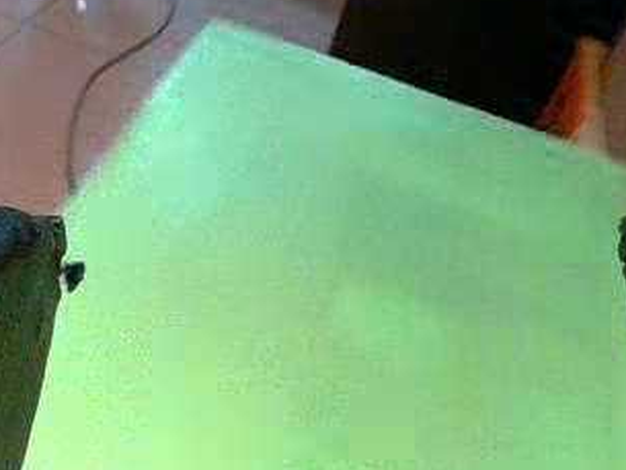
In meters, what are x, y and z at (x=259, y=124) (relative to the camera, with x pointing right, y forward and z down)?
(-0.026, 0.394, -0.053)

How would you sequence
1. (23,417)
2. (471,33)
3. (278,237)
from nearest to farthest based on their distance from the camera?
(23,417), (278,237), (471,33)

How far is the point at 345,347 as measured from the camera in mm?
303

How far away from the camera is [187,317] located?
0.294 m

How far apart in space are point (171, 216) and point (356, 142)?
0.114m

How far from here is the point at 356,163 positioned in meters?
0.392

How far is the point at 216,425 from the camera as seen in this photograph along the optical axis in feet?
0.864

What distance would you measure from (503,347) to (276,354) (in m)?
0.093

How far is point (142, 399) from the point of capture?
0.864 feet

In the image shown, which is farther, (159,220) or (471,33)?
(471,33)

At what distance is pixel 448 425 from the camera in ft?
0.954

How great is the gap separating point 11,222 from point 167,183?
10.12 inches

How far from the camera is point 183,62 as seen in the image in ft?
1.370

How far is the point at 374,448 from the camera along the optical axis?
0.275 m

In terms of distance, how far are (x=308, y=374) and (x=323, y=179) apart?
112 mm

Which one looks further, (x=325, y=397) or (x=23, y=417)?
(x=325, y=397)

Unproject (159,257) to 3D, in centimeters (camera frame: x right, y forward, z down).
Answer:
(-5.8, 31.1, 0.8)

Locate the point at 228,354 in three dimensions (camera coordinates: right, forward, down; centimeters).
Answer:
(-2.9, 28.7, 4.0)

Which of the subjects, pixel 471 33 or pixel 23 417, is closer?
pixel 23 417

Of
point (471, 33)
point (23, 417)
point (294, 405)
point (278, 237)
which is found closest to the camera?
point (23, 417)

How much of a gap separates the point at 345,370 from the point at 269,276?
0.048 m

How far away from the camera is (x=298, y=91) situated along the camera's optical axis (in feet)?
1.387

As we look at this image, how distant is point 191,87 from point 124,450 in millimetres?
204
